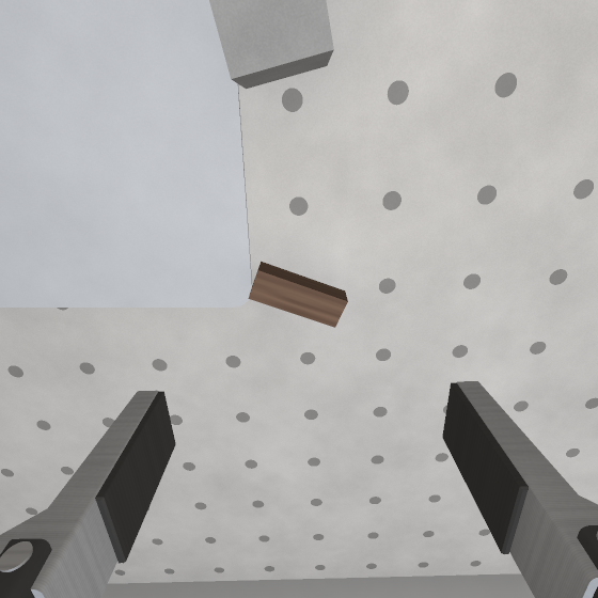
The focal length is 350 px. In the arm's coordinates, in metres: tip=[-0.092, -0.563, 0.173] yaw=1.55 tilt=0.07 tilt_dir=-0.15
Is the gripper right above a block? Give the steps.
Block: at (298, 295)
Where the gripper would land: (304, 268)
Offset right in the picture ≈ -0.005 m
Offset up in the picture ≈ -0.010 m
Picture right, in the arm's axes = (cos(yaw), sin(yaw)) = (cos(1.55), sin(1.55)) = (0.021, 1.000)
Picture up, in the arm's axes = (-sin(yaw), cos(yaw)) = (-1.000, 0.021)
Move = offset right · picture right + offset up · picture up = -0.005 · (0.021, 1.000) + (-0.010) · (-1.000, 0.021) = (0.010, -0.005) m
Target = tip + move = (-0.092, -0.563) + (0.010, -0.005) = (-0.082, -0.568) m
Distance to move = √(0.010² + (-0.005)²) = 0.011 m
Lined up (within 0.02 m)? 0.011 < 0.02, so yes
